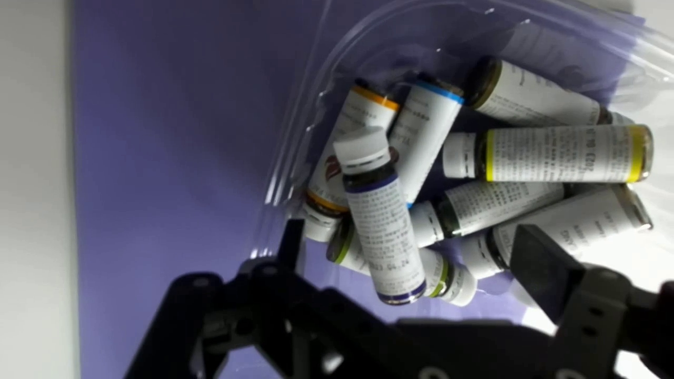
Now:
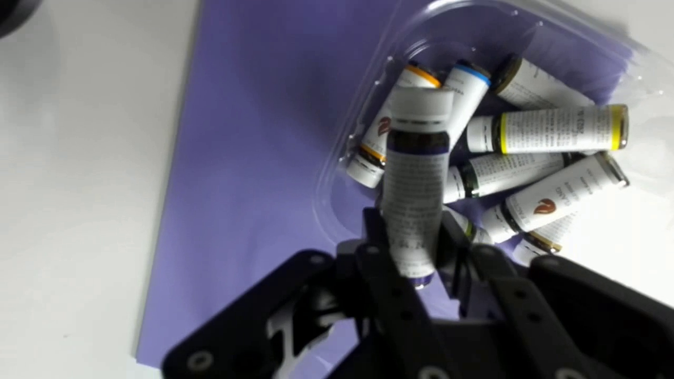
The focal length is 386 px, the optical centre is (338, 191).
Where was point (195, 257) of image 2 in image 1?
[129, 336]
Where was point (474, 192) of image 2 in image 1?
[454, 233]
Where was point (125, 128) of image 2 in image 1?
[4, 198]
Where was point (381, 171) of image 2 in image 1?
[337, 221]
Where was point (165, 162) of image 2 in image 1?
[66, 233]
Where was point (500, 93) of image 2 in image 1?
[478, 109]
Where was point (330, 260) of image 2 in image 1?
on the gripper
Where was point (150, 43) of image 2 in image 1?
[9, 87]
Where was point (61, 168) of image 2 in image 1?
out of view
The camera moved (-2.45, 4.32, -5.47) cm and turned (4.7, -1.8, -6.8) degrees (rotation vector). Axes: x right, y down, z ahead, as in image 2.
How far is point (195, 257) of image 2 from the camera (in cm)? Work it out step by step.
Same point in image 1: (129, 336)
Lens distortion: small
With the camera's turn undone = (129, 336) rotated by (-4.7, 1.8, 6.8) degrees = (120, 345)
Shift in y = 345 - 257 = 88 px
Pixels from centre = 345 - 191 = 154 px
Depth = (focal length · move down - pixels from centre · move ahead) / shift = (386 · 4.32 - 154 · (-5.47)) / 88 = (1667.52 - (-842.38)) / 88 = 2509.9 / 88 = 28.5 cm
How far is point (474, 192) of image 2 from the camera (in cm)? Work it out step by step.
Same point in image 1: (454, 233)
Lens distortion: small
With the camera's turn undone = (454, 233) rotated by (-4.7, 1.8, 6.8) degrees = (461, 280)
Shift in y = 280 - 192 = 88 px
Pixels from centre = 280 - 191 = 89 px
Depth = (focal length · move down - pixels from centre · move ahead) / shift = (386 · 4.32 - 89 · (-5.47)) / 88 = (1667.52 - (-486.83)) / 88 = 2154.35 / 88 = 24.5 cm
